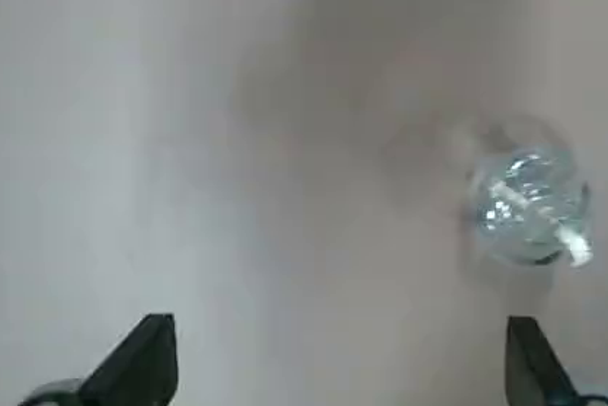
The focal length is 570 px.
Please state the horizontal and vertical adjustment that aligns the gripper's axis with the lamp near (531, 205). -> Right: 0.109 meters and down: 0.020 meters.
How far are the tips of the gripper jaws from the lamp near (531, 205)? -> 0.249 meters.
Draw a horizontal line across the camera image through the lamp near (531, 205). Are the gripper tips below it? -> Yes.
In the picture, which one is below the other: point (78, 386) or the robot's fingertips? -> Point (78, 386).
